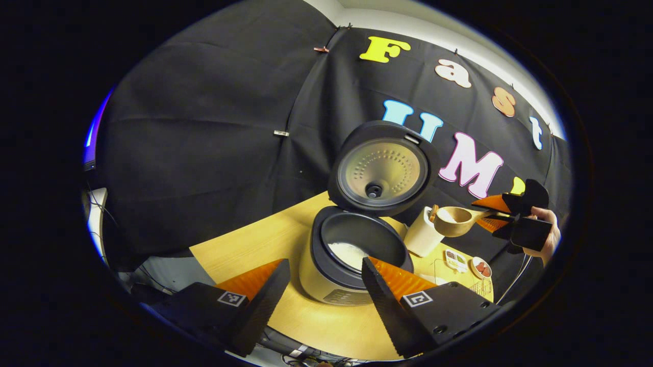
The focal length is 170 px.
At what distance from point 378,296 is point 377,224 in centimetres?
31.1

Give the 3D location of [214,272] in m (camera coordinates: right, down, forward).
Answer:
(-0.233, 0.200, 0.229)

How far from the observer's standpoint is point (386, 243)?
0.365m

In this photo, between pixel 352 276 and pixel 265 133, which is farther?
pixel 265 133

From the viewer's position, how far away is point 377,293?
0.286 feet

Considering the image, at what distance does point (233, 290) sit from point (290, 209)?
1.627ft

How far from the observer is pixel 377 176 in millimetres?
353

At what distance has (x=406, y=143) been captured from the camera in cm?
27.2

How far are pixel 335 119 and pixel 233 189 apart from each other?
70.7cm

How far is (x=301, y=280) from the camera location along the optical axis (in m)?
0.269

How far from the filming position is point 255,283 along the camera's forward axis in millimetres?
87

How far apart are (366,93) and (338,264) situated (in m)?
0.934

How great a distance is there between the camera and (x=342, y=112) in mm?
816

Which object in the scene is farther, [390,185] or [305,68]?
[305,68]

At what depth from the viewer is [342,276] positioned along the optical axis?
0.697 feet

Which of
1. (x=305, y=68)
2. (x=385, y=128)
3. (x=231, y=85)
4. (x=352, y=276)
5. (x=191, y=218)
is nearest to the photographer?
(x=352, y=276)

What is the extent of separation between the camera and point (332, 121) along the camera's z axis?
0.849 metres

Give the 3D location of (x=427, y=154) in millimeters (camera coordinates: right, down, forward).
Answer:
(198, -74, 273)

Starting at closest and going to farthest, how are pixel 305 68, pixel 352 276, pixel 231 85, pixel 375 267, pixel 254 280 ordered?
pixel 254 280 → pixel 375 267 → pixel 352 276 → pixel 231 85 → pixel 305 68

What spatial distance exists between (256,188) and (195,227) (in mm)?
450

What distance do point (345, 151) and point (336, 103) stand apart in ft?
2.272

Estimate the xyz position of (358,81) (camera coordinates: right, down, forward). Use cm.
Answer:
(18.5, -71.2, 76.1)

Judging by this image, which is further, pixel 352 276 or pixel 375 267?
pixel 352 276
